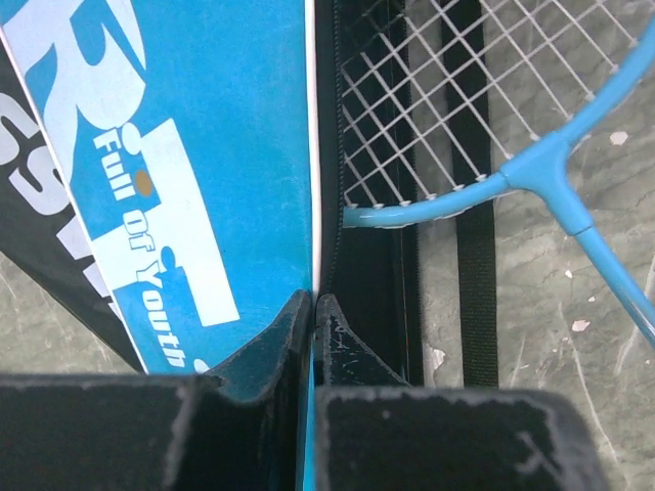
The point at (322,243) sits 14.0 cm from the camera.
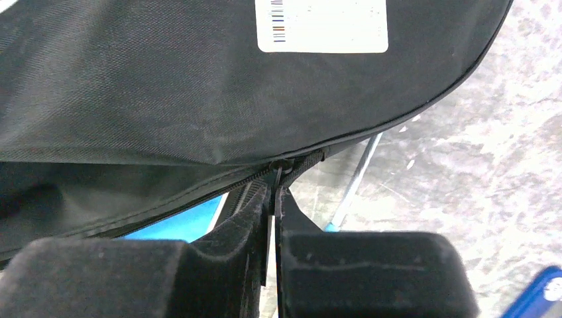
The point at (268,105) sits 17.7 cm from the camera.
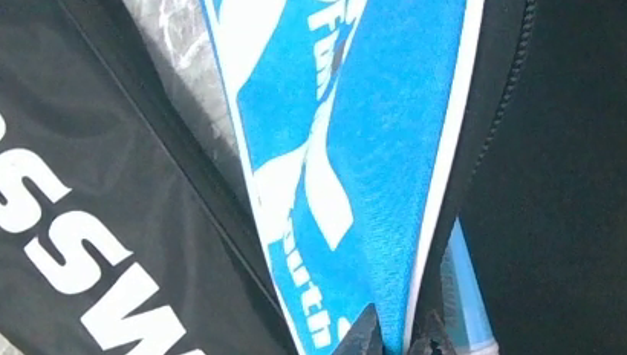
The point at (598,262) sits 25.6 cm from the camera.
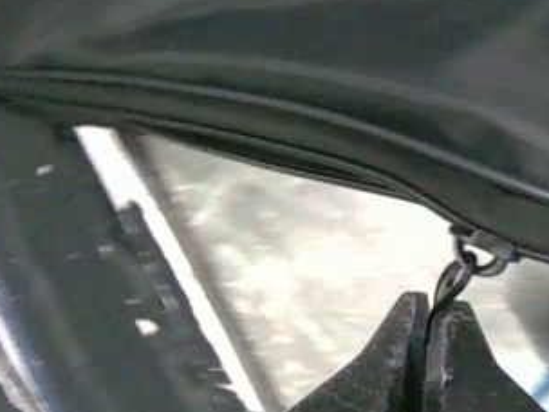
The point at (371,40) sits 14.6 cm from the camera.
